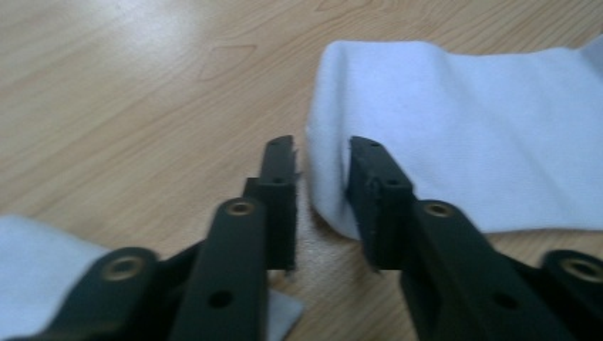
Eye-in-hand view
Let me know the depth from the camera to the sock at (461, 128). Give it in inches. Close to 4.2 in.
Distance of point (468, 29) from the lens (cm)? Its depth is about 14.9 cm.
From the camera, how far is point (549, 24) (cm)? Around 15.1 cm.
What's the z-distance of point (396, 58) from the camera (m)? Approximately 0.125 m.
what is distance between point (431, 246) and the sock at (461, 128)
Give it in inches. Looks like 2.4 in.
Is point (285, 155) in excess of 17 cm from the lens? No
